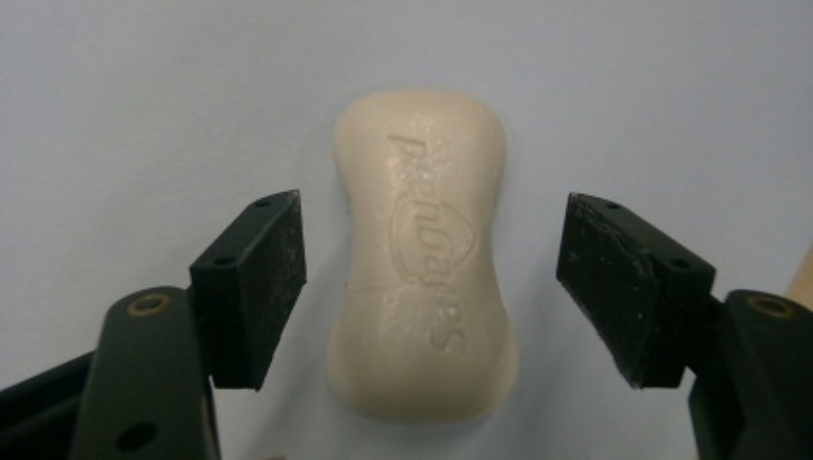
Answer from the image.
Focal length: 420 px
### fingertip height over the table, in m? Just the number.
0.033

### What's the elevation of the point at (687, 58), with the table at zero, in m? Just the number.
0.000

